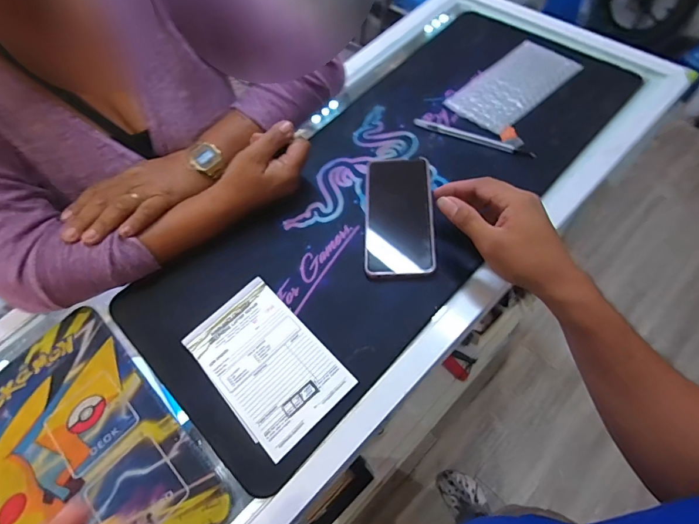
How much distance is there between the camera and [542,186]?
1.601 feet

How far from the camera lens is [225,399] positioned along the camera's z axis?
400 millimetres

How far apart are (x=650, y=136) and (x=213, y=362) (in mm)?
1855

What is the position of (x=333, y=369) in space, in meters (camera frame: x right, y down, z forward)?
(-0.016, 0.108, 0.398)

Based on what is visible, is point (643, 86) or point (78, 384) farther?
point (643, 86)

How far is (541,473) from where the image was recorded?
120.5 centimetres

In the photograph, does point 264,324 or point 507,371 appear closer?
point 264,324

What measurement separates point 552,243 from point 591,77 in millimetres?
321

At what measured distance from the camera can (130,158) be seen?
1.590ft

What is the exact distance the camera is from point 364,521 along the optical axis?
3.942ft

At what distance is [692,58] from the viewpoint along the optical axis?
5.014ft

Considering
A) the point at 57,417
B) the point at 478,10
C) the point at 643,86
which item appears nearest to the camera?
the point at 57,417

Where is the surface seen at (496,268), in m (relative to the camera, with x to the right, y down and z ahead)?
(0.138, 0.006, 0.369)

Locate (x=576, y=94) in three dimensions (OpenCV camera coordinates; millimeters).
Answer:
(299, -220, 523)

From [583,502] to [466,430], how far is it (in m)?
0.375

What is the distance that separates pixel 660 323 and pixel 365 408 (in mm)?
1324

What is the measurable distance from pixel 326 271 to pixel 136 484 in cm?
27.3

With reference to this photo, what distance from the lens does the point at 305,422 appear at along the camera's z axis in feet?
1.235

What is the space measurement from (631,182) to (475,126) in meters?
1.501

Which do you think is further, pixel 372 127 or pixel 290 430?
pixel 372 127

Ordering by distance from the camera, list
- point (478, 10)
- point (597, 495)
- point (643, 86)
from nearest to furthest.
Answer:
point (643, 86)
point (478, 10)
point (597, 495)

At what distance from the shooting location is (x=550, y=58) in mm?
546

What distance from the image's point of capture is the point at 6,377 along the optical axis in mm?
447
